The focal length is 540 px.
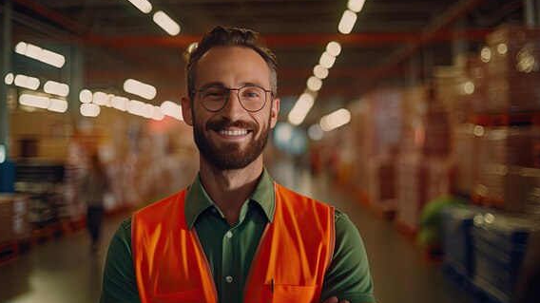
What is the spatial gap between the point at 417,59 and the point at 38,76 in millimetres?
11863

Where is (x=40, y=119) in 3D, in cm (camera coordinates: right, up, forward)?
(-291, 41, 686)

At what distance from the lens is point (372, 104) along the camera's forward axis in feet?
42.7

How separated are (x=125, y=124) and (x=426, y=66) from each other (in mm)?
8255

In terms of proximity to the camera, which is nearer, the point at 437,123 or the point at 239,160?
the point at 239,160

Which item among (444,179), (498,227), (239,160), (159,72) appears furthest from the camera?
(159,72)

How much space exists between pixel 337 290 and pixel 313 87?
2267 cm

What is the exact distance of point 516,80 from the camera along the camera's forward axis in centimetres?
535

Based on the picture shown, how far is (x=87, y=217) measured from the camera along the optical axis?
762 centimetres

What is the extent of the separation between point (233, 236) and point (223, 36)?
2.31 ft

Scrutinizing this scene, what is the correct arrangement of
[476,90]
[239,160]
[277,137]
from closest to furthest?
[239,160] < [476,90] < [277,137]

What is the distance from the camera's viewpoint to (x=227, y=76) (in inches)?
72.9

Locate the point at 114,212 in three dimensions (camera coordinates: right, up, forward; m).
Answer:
(-3.48, -1.36, 12.11)

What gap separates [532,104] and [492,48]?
737mm

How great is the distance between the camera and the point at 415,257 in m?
7.48

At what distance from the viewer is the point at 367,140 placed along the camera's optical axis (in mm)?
13779

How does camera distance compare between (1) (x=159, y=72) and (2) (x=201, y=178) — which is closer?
(2) (x=201, y=178)

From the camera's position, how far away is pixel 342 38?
12786 millimetres

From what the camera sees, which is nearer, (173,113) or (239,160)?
(239,160)

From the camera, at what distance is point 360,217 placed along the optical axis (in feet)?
37.9

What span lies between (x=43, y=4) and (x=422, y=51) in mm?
11364

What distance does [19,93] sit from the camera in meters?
5.78

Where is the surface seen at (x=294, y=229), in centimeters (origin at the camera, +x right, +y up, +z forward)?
(9, -28, 194)
